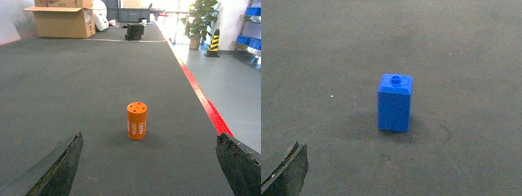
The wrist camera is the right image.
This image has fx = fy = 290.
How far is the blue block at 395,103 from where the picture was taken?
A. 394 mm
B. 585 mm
A

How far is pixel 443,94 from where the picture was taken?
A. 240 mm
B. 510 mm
B

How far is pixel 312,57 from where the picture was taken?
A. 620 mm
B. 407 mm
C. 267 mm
A

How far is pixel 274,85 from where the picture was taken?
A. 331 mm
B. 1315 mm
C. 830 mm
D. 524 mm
D

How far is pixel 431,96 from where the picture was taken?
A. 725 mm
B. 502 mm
B

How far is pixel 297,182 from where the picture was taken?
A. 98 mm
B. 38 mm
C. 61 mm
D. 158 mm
A

